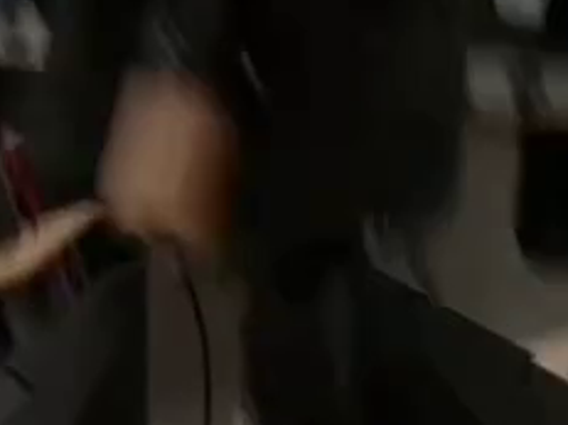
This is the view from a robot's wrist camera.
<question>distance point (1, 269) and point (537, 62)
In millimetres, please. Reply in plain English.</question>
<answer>The direct distance between point (1, 269) and point (537, 62) works out to 2433 mm.</answer>
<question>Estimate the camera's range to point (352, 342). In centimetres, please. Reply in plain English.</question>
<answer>Along the camera's viewing axis, point (352, 342) is 9.9 cm out.</answer>
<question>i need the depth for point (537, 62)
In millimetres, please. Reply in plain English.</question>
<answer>Looking through the camera, point (537, 62) is about 162 mm away.</answer>
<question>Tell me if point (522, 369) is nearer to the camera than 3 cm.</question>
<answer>no</answer>
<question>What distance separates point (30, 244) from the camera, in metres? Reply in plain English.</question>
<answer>From the viewpoint of this photo, point (30, 244) is 2.592 m away.</answer>
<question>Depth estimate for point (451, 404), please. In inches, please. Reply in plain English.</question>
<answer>Point (451, 404) appears at a camera distance of 2.9 in.</answer>
